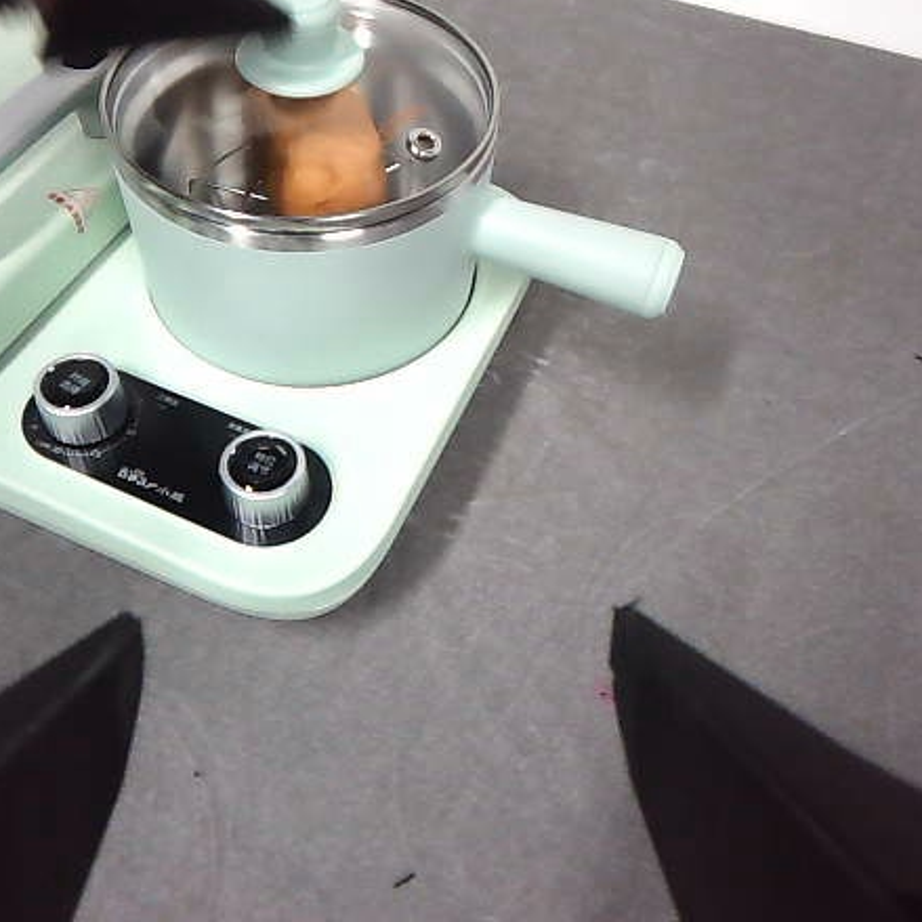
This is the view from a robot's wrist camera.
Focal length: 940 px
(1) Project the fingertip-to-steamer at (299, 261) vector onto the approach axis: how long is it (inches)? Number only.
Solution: 9.3
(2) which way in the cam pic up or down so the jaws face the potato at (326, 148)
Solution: up
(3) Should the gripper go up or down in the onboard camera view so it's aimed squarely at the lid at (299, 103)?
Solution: up
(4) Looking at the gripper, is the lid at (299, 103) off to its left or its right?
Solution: left
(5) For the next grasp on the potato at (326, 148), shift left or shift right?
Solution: left
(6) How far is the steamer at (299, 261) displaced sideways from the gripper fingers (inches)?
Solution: 1.1 left
